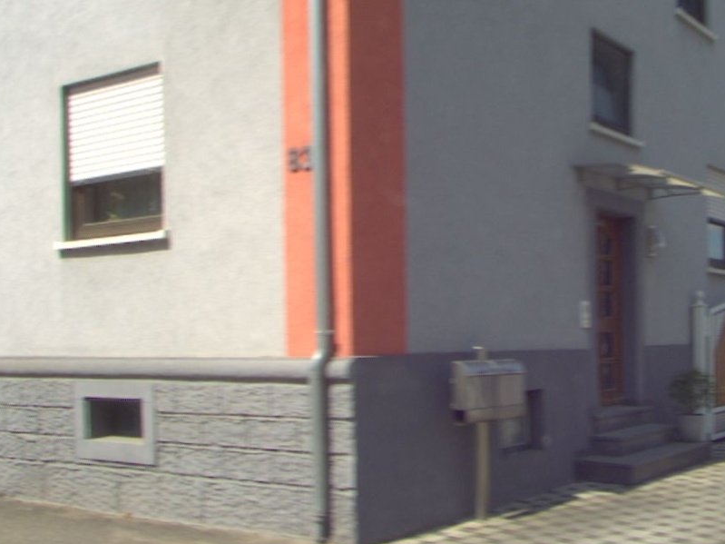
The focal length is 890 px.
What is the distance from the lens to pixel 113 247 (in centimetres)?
774

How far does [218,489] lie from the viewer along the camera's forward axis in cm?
684

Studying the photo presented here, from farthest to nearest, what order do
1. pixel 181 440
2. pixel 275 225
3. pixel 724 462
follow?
1. pixel 724 462
2. pixel 181 440
3. pixel 275 225

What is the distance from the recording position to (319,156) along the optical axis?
6181mm

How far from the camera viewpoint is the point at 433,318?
267 inches

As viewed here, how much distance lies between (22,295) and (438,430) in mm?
4142

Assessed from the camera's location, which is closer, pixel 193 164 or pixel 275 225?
pixel 275 225

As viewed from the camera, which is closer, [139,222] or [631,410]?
[139,222]

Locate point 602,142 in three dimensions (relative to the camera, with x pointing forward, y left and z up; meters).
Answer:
(8.97, -2.46, 1.28)

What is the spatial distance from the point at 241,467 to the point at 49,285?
107 inches

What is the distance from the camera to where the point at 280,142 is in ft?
21.7

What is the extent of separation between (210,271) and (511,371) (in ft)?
7.97

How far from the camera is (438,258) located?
6.87 metres

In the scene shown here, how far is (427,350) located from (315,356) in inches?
36.4

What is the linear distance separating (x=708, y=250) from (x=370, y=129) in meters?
6.35

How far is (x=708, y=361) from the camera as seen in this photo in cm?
1056

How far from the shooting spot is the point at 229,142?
6928mm

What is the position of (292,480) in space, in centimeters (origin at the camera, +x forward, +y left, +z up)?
(636, 49, -143)

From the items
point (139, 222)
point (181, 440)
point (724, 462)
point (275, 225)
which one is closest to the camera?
point (275, 225)

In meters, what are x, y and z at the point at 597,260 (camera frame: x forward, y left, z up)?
(8.79, -2.37, 0.12)

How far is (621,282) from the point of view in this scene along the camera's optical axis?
9.50m

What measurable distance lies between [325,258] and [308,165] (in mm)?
654

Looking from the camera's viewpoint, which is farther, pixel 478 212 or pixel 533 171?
pixel 533 171
